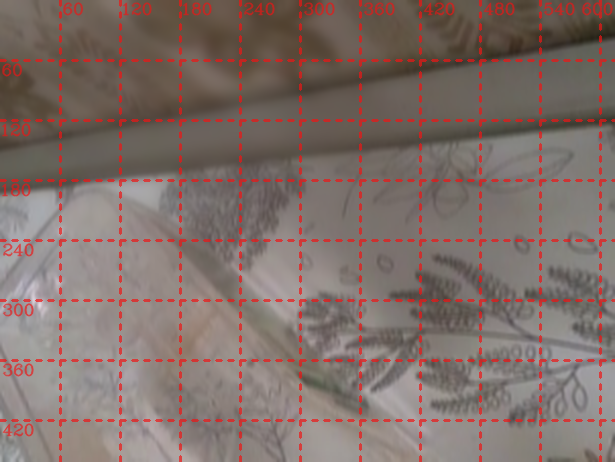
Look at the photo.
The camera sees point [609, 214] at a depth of 16.8 cm.
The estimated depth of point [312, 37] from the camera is 24.3 cm.
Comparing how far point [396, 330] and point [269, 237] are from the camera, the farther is point [269, 237].
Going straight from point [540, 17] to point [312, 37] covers 6.7 cm.
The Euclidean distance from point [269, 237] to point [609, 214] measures 9.3 cm.
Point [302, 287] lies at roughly 21.0 cm from the camera.
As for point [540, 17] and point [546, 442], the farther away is point [540, 17].
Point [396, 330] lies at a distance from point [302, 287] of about 3.3 cm.
